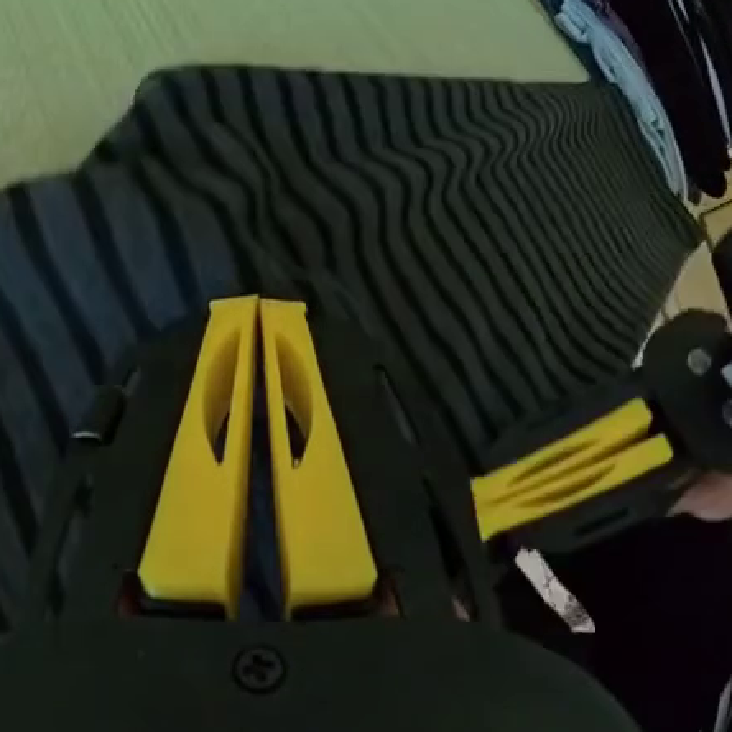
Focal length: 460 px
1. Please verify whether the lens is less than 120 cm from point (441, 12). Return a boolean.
True
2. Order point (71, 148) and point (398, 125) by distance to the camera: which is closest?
Point (71, 148).
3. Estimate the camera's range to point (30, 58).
20.7 cm.
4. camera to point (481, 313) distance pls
34.3 cm.
